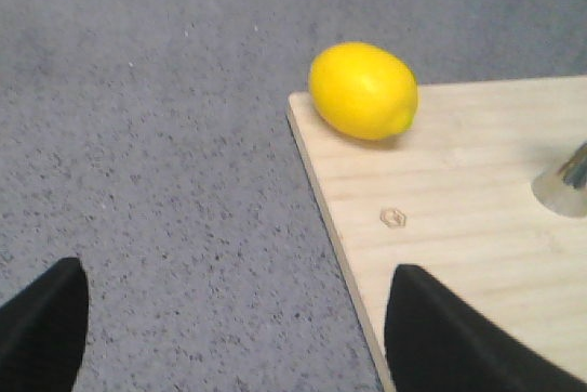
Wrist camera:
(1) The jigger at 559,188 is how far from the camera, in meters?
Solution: I'd estimate 0.358 m.
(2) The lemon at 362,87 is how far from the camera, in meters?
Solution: I'd estimate 0.364 m.
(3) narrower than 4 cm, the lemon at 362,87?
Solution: No.
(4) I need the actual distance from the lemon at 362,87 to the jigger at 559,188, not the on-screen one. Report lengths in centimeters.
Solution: It's about 14.6 cm.
